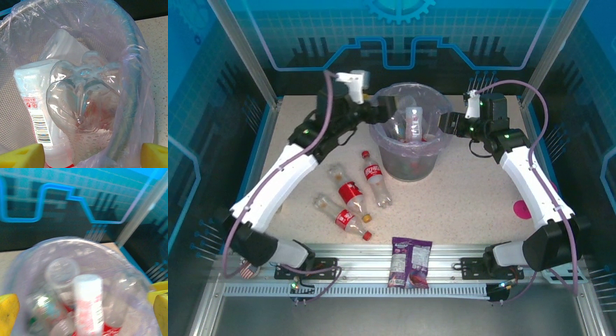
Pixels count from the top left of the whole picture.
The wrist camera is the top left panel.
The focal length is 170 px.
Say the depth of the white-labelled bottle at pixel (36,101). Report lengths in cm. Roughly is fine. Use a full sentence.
From the lens, the white-labelled bottle at pixel (36,101) is about 17cm away.

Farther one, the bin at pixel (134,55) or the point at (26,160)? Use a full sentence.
Between the point at (26,160) and the bin at pixel (134,55), the one that lies farther from the camera is the bin at pixel (134,55).

